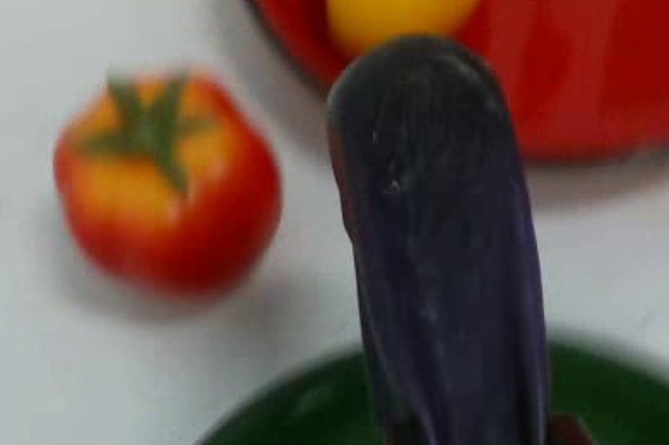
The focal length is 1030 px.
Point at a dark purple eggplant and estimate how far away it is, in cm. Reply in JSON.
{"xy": [447, 288], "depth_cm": 18.4}
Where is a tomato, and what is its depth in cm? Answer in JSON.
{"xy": [168, 177], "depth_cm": 29.4}
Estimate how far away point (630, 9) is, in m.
0.364
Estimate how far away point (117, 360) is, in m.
0.338
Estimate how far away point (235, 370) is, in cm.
33.2
